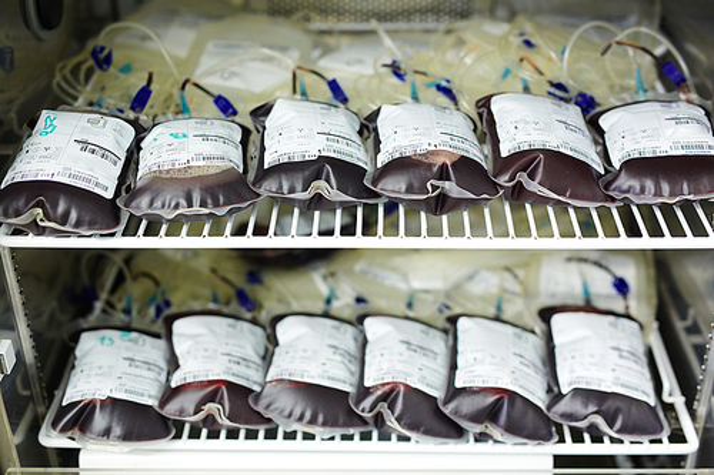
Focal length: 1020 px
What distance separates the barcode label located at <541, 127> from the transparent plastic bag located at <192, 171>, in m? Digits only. 0.355
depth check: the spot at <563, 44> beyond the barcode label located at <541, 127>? Yep.
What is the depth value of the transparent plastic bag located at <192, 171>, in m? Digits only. 1.009
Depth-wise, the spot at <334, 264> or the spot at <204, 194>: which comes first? spot at <204, 194>
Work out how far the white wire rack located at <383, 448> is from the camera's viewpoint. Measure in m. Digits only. 1.111
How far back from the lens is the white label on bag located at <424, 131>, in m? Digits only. 1.035
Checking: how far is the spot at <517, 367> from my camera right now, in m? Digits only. 1.120
